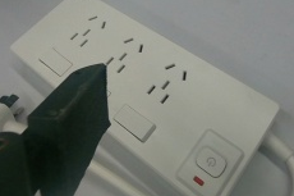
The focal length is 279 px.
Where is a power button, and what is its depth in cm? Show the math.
Pixel: (210, 160)
Edges: (199, 153), (222, 171)
Size in pixels = √((222 - 199)² + (171 - 153)²) = 29 px
Physical size ≈ 1.8 cm
Depth = focal length × physical size / size in pixels = 279 × 1.8 / 29 = 17.3 cm
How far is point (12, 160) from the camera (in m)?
0.060
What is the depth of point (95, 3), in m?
0.258
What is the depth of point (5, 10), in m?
0.297
